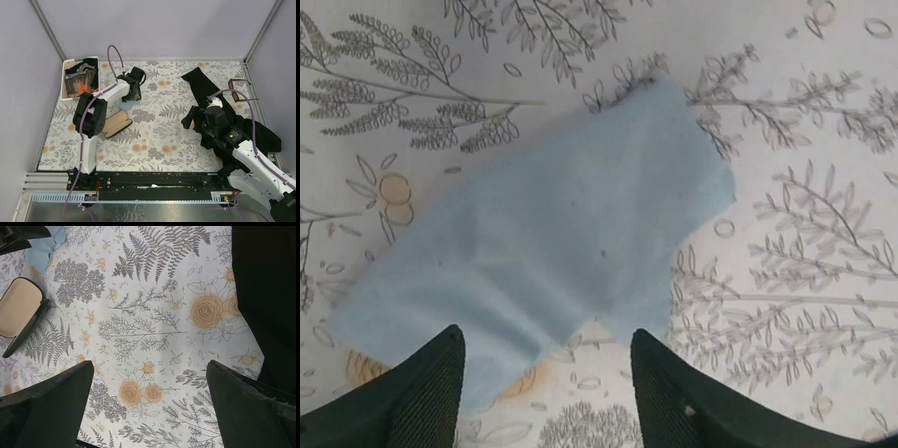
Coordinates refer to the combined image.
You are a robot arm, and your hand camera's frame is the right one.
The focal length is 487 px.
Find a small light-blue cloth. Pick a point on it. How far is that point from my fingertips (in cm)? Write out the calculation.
Where the fingertips would meet: at (549, 336), depth: about 14.9 cm
Small light-blue cloth: at (549, 242), depth: about 16.2 cm
Forward = object depth - fingertip depth = 16.2 - 14.9 = 1.3 cm
Right of the fingertips: about 0.0 cm
Down from the fingertips: about -3.0 cm
Straight-line distance = sqrt(forward^2 + right^2 + down^2) = sqrt(1.3^2 + 0.0^2 + (-3.0)^2) = 3.3 cm
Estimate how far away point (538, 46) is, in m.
0.144
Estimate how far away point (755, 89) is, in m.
0.145
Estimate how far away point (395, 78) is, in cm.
14.9
